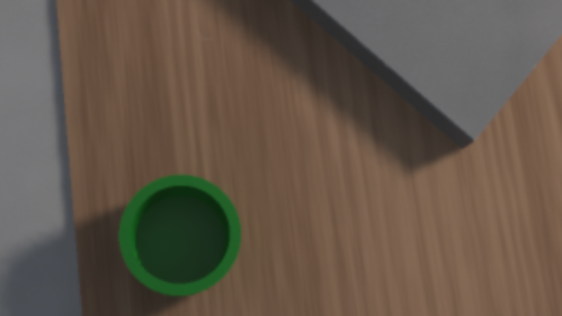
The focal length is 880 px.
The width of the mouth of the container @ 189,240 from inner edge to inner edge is 2.9cm.
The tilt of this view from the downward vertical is 14 degrees.
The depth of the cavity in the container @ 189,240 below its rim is 1.6cm.
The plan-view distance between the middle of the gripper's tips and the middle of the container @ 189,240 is 4.7cm.
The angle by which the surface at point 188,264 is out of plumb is 90 degrees.
